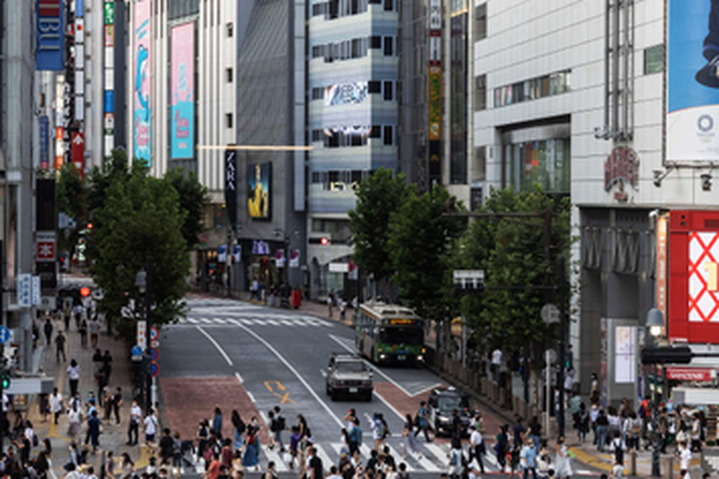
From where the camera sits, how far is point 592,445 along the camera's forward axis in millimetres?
60584

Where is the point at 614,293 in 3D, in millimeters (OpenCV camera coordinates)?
(11494, 2430, 73823)

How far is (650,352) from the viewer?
34.2m

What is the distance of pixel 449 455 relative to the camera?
51.5 m

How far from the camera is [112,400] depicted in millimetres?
63543

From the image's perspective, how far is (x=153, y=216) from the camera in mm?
76937

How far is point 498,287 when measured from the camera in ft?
209

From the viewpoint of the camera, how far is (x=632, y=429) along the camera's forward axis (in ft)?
190

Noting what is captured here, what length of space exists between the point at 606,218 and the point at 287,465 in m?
26.9

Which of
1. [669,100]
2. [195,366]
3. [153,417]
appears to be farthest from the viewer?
[195,366]

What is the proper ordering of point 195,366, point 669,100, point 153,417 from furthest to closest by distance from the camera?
point 195,366, point 669,100, point 153,417

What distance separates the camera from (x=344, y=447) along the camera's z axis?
5699cm

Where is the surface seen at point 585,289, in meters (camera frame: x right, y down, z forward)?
(10.76, 2.37, 77.76)

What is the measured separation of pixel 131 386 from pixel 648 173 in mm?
24359

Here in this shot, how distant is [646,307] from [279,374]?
1820 centimetres

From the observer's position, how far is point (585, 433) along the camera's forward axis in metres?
62.6

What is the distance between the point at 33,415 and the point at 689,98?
29.1 meters

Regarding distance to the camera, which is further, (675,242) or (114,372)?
(114,372)

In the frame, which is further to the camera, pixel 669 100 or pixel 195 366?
pixel 195 366

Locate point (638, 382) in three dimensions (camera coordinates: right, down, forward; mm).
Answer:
(11377, 5835, 66630)

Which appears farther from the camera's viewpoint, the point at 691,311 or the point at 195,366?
the point at 195,366

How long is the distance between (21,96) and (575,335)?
28.4m

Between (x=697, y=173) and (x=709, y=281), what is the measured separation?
4.97 metres
